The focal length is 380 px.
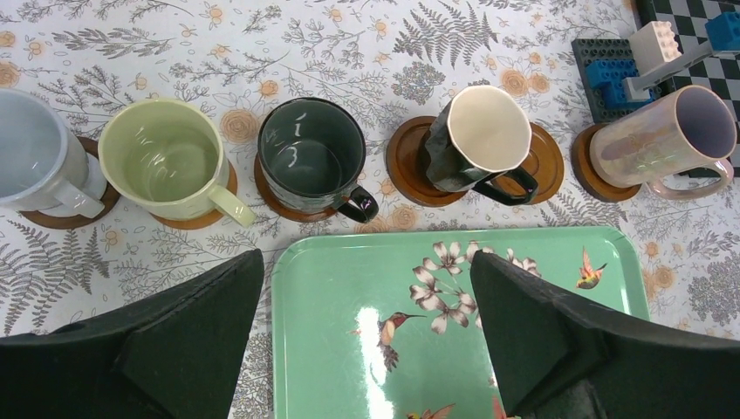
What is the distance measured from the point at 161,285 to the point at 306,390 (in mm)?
171

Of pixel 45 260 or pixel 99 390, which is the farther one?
pixel 45 260

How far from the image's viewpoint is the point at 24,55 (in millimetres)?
366

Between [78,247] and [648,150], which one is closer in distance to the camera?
[78,247]

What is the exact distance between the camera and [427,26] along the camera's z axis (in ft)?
1.604

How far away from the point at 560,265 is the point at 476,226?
0.118 m

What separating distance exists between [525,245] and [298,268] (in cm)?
27.0

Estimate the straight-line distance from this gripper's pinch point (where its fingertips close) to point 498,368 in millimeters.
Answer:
61

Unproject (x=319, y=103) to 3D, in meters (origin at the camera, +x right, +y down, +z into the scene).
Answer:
(-0.045, -0.096, 0.326)

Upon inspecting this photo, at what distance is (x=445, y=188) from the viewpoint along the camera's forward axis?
1.305 ft

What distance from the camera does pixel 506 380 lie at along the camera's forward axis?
0.369ft

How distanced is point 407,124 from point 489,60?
16.7cm

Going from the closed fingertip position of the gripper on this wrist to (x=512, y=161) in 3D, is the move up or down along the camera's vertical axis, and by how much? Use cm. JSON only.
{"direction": "up", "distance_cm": 6.5}

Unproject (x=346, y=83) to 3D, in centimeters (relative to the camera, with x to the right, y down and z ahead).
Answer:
(-2.9, -15.4, 44.4)

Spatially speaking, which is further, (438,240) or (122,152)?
(438,240)

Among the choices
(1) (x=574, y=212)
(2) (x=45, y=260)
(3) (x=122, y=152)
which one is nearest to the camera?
(3) (x=122, y=152)

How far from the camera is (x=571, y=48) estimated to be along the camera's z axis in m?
0.543

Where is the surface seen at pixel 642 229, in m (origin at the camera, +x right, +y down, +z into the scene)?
(0.369, 0.021, 0.506)

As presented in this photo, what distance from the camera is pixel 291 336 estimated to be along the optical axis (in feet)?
1.204

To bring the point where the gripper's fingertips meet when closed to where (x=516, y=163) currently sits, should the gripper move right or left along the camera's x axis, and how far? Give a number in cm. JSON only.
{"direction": "right", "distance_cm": 13.1}

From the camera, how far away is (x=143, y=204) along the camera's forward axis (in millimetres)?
278

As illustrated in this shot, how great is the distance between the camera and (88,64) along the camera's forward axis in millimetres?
378

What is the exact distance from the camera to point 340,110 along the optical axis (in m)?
0.328

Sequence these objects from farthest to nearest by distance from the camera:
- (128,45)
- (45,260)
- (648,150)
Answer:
(648,150) → (128,45) → (45,260)

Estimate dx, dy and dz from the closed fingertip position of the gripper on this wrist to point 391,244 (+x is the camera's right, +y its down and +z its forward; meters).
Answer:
(0.024, 0.015, 0.261)

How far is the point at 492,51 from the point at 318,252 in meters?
0.359

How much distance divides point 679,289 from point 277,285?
524 mm
